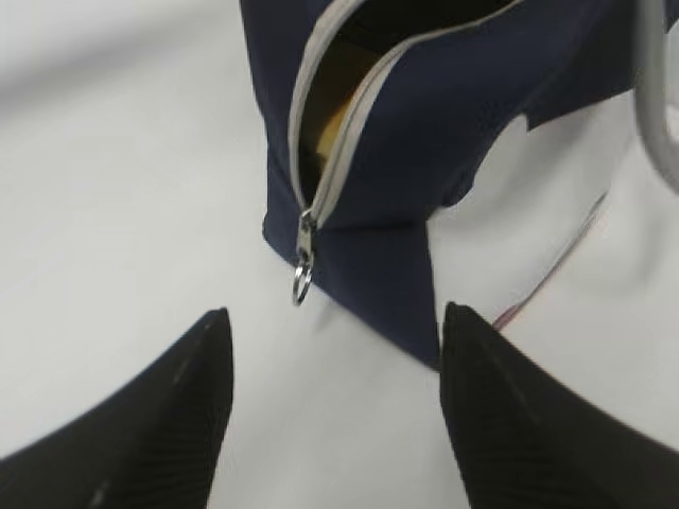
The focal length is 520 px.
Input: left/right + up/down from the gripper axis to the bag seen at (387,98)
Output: 1.8 centimetres to the right, 4.4 centimetres up.
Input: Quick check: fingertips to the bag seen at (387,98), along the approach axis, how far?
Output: 7.0 centimetres.
